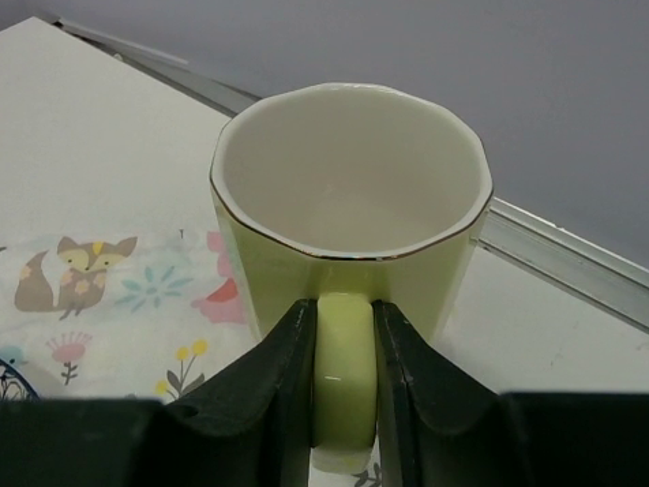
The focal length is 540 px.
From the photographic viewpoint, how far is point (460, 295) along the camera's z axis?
306mm

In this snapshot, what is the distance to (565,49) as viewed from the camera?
264mm

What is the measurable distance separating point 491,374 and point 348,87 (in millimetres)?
172

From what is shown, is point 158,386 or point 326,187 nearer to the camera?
point 326,187

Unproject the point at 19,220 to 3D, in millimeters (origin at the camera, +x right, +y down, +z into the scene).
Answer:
(-199, -15, 356)

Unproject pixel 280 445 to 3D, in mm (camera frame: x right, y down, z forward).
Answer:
(-5, 25, 67)

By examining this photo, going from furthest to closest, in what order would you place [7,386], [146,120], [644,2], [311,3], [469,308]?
[146,120]
[311,3]
[469,308]
[7,386]
[644,2]

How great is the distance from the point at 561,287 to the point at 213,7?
33.4 centimetres

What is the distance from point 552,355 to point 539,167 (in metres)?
0.114

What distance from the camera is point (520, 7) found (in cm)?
26.6

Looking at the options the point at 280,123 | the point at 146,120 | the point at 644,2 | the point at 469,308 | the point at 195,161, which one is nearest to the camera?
the point at 280,123

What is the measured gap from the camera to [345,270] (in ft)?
0.448

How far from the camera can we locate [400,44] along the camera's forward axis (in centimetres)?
33.1

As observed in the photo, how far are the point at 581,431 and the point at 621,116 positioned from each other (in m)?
0.282

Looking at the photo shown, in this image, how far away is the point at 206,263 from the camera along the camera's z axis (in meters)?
0.325

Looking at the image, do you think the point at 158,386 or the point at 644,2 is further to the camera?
the point at 158,386

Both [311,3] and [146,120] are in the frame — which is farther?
[146,120]

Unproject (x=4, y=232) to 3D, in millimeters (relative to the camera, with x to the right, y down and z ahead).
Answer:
(-204, -7, 349)

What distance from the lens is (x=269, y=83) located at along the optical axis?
17.56 inches

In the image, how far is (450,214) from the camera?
16.7 centimetres

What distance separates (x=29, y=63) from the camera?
1.595 ft

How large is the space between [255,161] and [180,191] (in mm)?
213

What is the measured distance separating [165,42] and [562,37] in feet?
1.213
